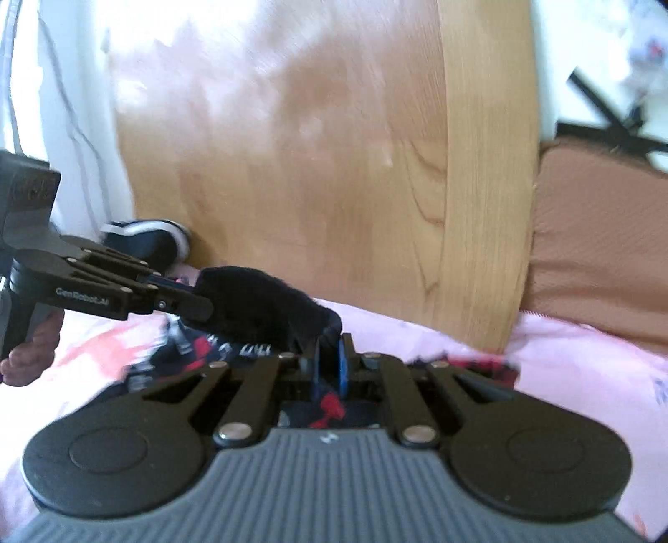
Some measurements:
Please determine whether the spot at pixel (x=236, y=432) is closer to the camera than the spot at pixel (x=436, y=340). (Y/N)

Y.

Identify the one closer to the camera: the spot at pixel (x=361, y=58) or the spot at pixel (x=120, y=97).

The spot at pixel (x=361, y=58).

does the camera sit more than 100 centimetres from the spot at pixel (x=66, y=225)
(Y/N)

N.

